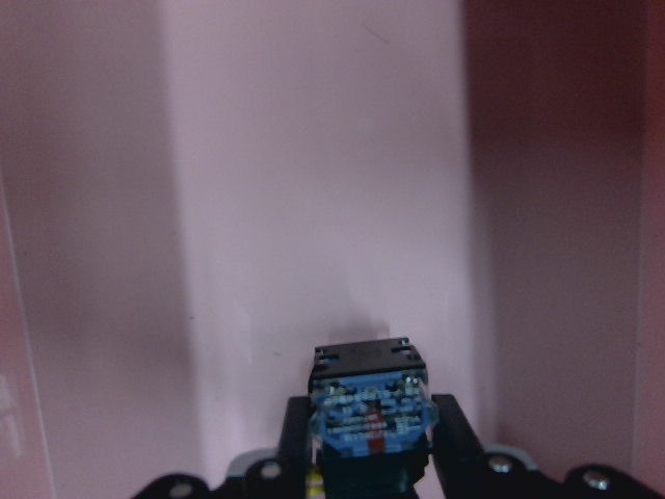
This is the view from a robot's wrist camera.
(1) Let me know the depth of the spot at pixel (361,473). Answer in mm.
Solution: ~134 mm
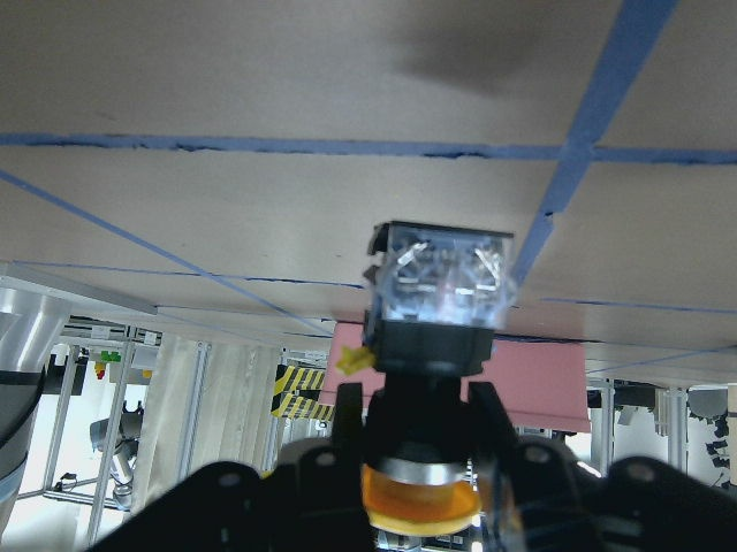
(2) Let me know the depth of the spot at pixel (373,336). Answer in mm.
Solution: ~154 mm
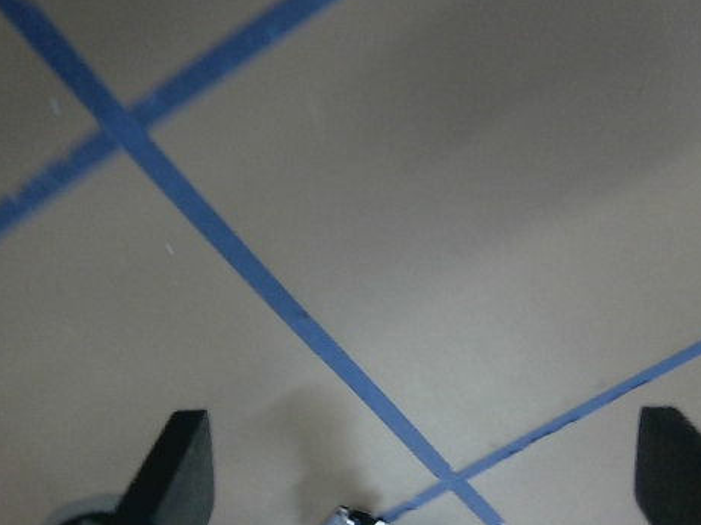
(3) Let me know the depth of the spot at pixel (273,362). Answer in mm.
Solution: ~305 mm
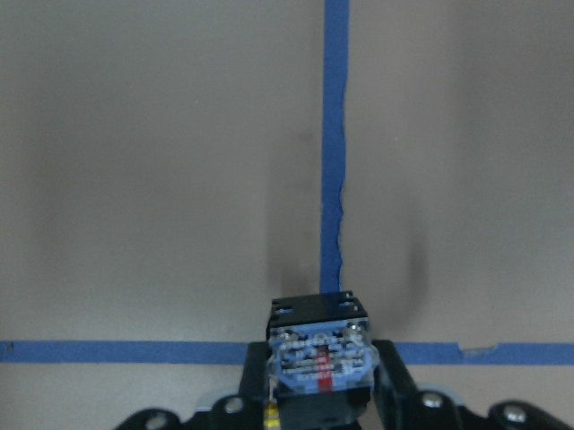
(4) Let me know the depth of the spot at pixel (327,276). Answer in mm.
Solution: ~178 mm
